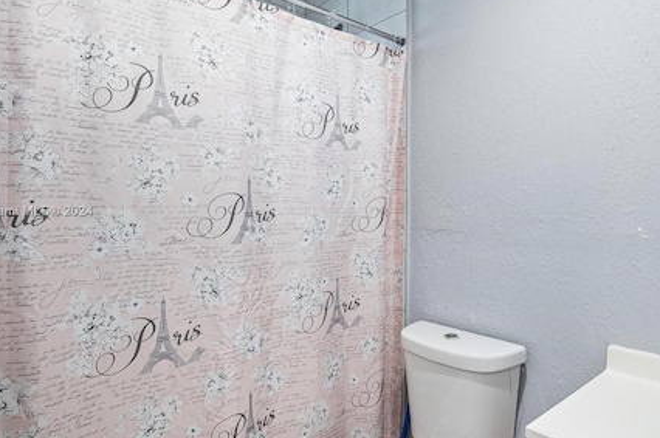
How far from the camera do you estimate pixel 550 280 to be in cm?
114

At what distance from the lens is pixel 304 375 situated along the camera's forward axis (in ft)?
4.62

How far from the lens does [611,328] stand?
39.8 inches

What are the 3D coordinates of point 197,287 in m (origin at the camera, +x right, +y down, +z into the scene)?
(-0.35, 0.19, 1.21)

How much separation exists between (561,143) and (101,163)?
4.01 feet

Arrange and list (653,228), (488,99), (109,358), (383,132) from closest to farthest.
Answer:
(653,228)
(109,358)
(488,99)
(383,132)

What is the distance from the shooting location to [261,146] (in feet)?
4.24

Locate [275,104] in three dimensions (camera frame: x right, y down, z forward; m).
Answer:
(-0.16, -0.36, 1.32)

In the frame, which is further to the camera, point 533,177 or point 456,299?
point 456,299

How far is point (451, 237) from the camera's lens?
1.46m

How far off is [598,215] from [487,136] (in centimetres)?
44

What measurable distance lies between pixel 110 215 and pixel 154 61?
41 centimetres

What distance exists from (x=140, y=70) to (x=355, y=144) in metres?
0.69

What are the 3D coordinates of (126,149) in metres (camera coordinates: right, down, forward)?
(-0.49, -0.17, 1.11)

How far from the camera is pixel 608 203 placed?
101cm

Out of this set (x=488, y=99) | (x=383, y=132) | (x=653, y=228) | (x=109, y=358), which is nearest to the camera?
(x=653, y=228)

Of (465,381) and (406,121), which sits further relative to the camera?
(406,121)

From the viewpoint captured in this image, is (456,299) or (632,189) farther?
(456,299)

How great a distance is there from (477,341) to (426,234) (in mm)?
452

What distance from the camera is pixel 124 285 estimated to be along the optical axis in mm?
1118

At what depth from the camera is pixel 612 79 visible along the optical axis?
39.1 inches

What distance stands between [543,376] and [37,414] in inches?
50.9

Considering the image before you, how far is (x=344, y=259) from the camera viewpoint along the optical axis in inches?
58.7
